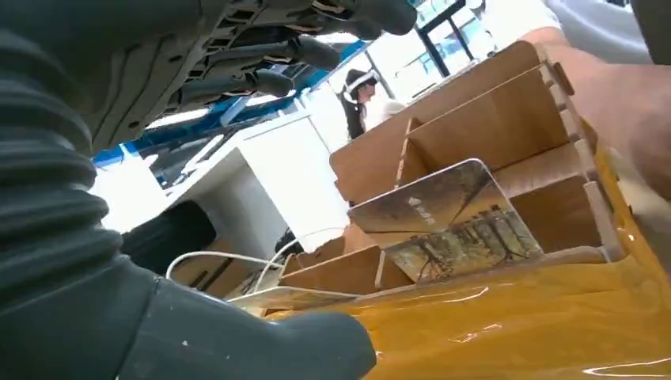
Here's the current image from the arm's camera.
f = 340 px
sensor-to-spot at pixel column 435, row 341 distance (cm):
15.5
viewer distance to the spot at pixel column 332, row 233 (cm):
58.7
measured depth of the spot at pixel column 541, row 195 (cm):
14.1
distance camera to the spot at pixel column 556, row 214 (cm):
14.2
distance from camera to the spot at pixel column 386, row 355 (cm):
17.2
